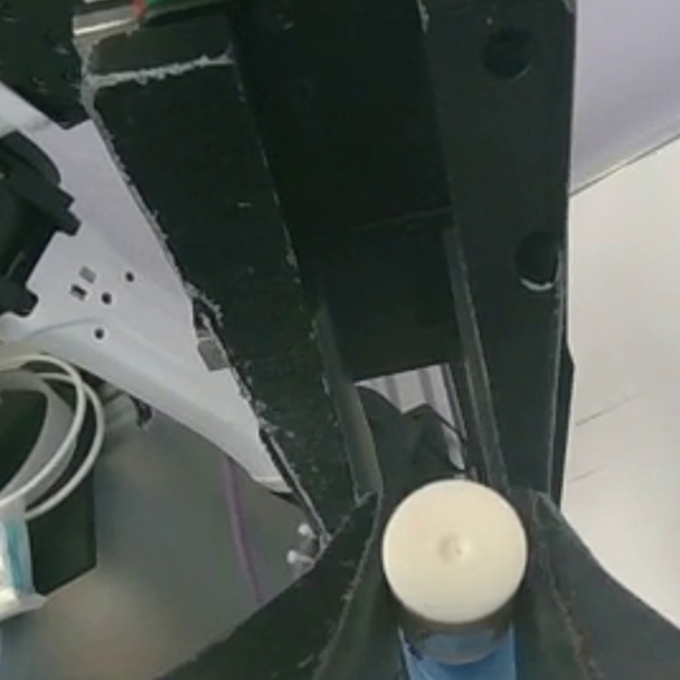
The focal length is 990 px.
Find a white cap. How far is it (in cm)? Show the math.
Location: (455, 539)
Endpoints: (455, 480), (455, 625)
Size in the image = 625 - 480 = 145 px
Real size ≈ 1.7 cm
Depth = focal length * real size / size in the image = 990 * 1.7 / 145 = 11.6 cm
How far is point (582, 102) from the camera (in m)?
0.85
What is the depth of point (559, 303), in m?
0.16
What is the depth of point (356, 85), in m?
0.15
